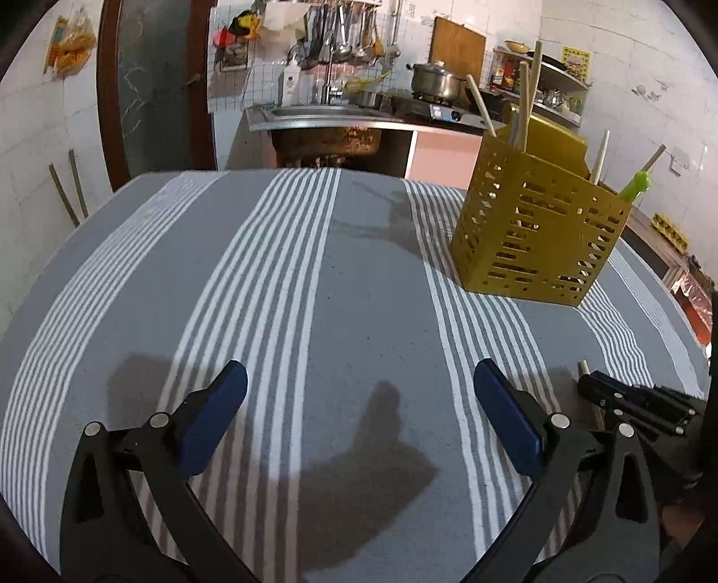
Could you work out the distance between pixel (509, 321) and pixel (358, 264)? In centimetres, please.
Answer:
around 13.9 centimetres
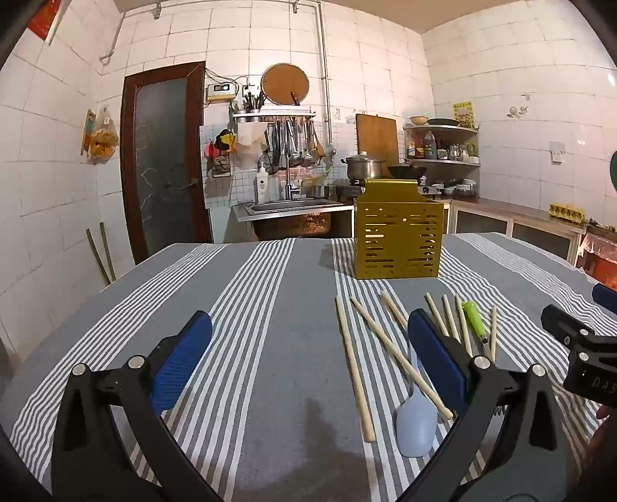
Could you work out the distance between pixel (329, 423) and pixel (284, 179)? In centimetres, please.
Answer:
around 163.6 centimetres
